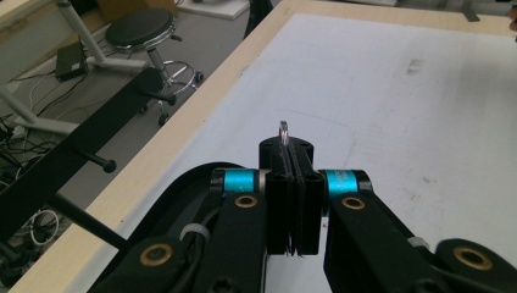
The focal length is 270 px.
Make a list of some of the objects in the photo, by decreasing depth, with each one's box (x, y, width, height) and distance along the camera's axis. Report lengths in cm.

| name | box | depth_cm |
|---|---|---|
| black power adapter box | [55, 42, 33, 40] | 186.0 |
| black round stool | [105, 9, 99, 117] | 113.2 |

